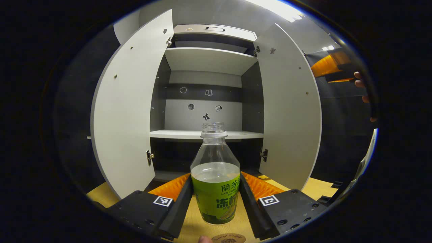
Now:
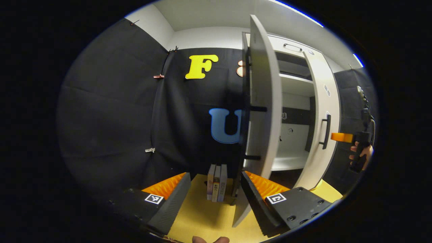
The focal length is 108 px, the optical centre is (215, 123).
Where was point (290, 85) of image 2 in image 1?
[209, 60]
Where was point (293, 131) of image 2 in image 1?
[222, 108]
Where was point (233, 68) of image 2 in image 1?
hidden
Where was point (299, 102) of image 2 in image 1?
[230, 80]
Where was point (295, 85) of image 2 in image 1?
[214, 59]
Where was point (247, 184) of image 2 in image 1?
on the gripper
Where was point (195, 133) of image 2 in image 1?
hidden
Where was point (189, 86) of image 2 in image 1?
hidden
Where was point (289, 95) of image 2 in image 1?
[215, 74]
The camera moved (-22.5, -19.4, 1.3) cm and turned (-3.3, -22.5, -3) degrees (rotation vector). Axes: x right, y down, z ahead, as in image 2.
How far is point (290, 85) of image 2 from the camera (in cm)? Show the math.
In image 1: (209, 60)
Lens distortion: too large to triangulate
Estimated depth ≈ 44.7 cm
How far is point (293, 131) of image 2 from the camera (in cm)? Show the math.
In image 1: (222, 108)
Lens distortion: too large to triangulate
Estimated depth ≈ 58.7 cm
